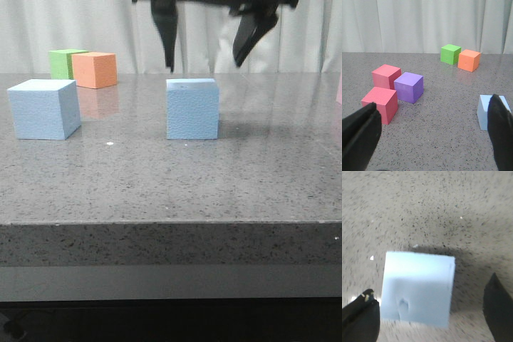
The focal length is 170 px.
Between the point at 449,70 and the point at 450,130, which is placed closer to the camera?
the point at 450,130

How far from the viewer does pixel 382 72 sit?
52.0 centimetres

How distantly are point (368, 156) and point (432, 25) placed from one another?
2.291ft

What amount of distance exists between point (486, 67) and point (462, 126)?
1.105 feet

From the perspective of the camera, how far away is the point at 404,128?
41.8 cm

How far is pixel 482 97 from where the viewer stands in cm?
41.8

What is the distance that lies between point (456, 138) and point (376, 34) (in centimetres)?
56.4

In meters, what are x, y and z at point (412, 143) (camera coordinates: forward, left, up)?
(0.383, 0.031, -0.122)

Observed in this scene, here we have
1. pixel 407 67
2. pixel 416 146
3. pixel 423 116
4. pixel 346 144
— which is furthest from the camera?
pixel 407 67

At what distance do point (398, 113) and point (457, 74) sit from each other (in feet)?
0.891

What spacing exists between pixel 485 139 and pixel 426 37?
51.1 cm

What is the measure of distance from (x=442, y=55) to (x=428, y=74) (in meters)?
0.125

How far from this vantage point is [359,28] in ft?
2.424

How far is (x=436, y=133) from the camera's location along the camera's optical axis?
0.403 metres

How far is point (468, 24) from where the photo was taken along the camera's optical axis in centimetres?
72.0

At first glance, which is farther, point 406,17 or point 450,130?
point 406,17

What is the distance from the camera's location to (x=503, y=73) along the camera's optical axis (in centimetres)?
63.3

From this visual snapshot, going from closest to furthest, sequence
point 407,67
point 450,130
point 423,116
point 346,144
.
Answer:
point 346,144 < point 450,130 < point 423,116 < point 407,67

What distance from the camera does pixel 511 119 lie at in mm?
84

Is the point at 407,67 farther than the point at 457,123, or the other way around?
the point at 407,67

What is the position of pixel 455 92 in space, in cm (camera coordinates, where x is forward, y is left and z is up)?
(53.6, -8.7, -2.1)

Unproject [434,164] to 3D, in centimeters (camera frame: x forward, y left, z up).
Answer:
(34.0, -1.4, -15.0)

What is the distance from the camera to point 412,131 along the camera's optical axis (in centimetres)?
41.0
